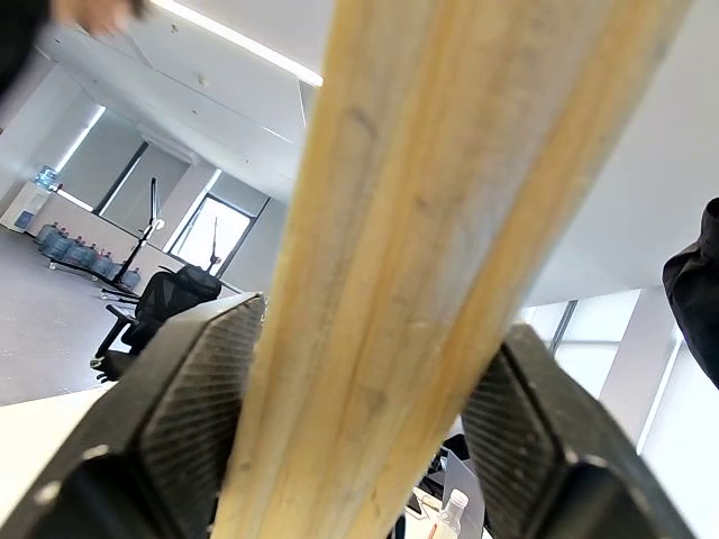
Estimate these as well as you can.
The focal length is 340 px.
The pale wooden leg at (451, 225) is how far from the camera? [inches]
2.9 inches
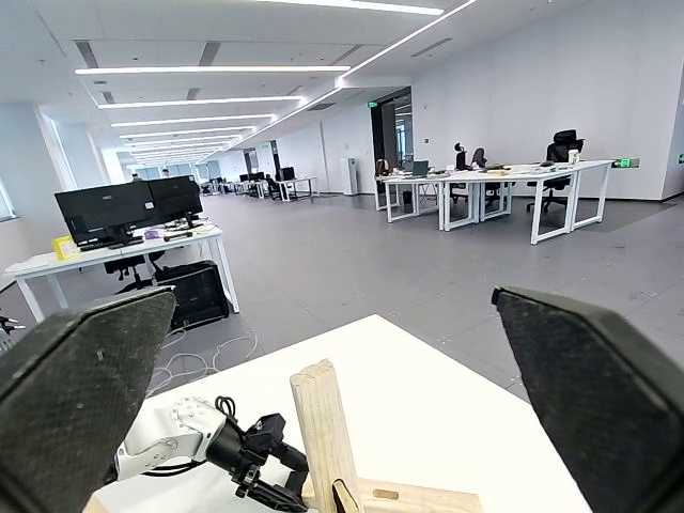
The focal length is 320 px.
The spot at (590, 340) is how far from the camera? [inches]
2.4 inches
